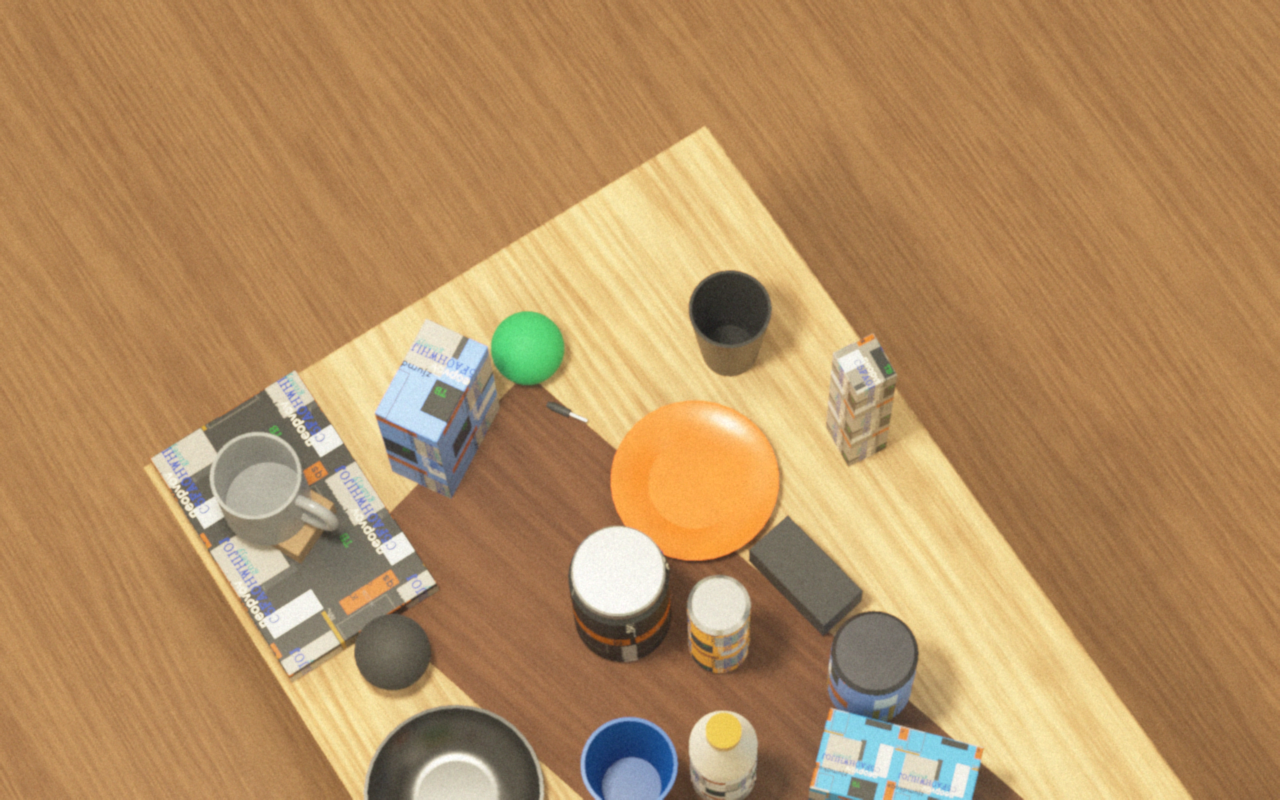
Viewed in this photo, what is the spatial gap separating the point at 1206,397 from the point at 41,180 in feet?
4.40

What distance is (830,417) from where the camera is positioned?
2.88 m

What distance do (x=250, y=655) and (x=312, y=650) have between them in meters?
0.71

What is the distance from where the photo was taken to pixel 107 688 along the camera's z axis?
11.551 ft

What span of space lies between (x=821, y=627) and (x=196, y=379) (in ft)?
3.47

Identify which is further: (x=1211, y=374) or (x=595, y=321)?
(x=1211, y=374)

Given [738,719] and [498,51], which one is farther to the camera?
[498,51]

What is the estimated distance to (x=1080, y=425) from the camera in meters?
3.59

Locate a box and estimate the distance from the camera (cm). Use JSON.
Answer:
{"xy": [805, 575], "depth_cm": 283.8}

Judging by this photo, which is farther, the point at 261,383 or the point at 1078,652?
the point at 261,383

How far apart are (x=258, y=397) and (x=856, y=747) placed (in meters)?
0.63

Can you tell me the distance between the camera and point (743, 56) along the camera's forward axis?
12.308ft

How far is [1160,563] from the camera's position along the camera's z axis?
3.54 meters

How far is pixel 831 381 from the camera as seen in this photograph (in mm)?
2798

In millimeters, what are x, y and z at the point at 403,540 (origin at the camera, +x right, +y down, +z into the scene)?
(-209, 124, 2870)

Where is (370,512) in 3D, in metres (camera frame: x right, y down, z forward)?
(-0.239, 0.100, 2.879)

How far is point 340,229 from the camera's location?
3.69 meters

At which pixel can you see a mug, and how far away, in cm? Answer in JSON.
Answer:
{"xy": [265, 490], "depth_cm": 285.7}

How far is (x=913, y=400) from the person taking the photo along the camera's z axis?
360.8cm
